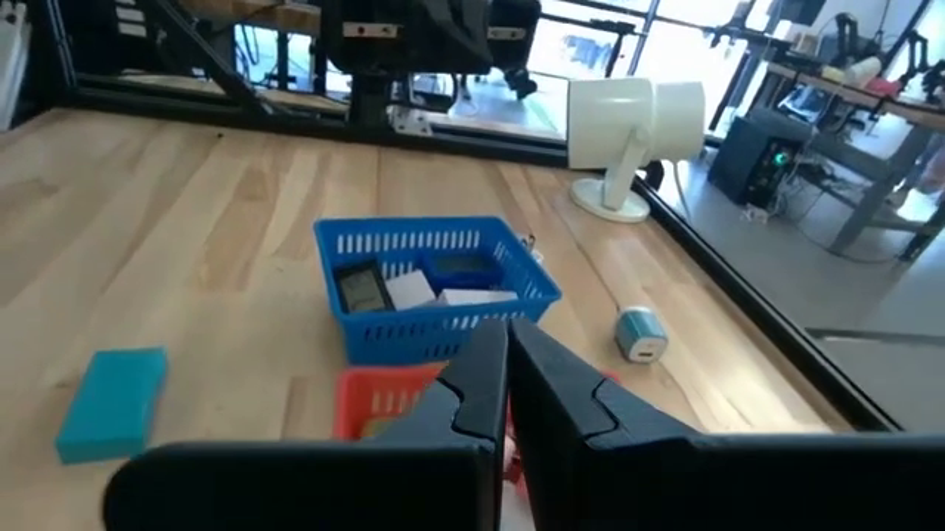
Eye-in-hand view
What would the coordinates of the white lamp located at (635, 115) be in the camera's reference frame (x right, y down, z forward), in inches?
(7.2, -6.3, 20.9)
